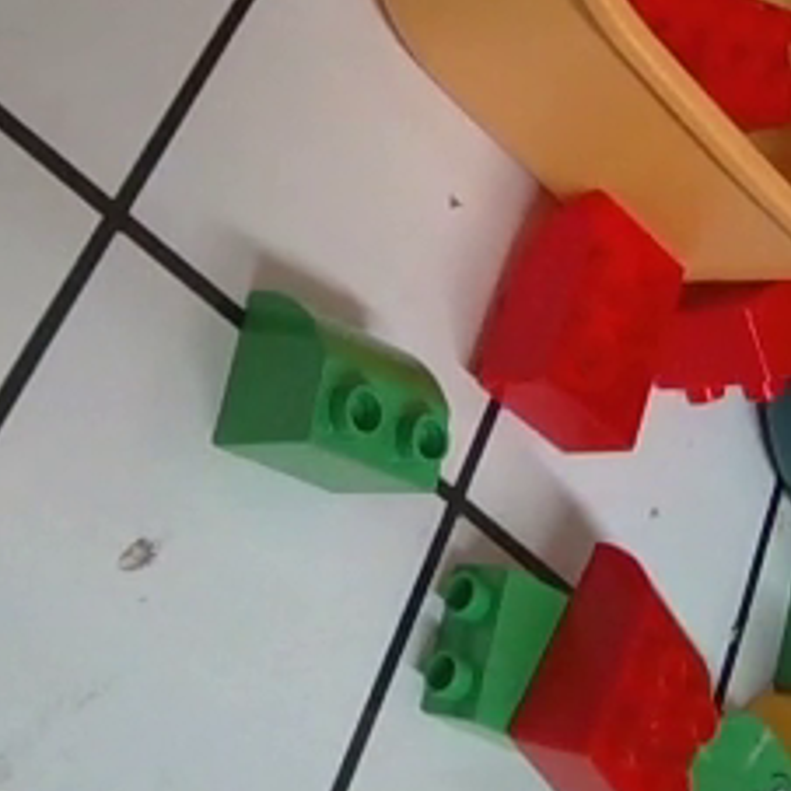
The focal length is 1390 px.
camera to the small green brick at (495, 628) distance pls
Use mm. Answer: approximately 274 mm
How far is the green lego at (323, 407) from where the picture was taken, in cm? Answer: approximately 24.0 cm
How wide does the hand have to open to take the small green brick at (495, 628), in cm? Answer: approximately 2.0 cm
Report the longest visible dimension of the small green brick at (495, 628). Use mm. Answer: approximately 31 mm
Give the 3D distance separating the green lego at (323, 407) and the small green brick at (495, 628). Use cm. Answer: approximately 7.0 cm
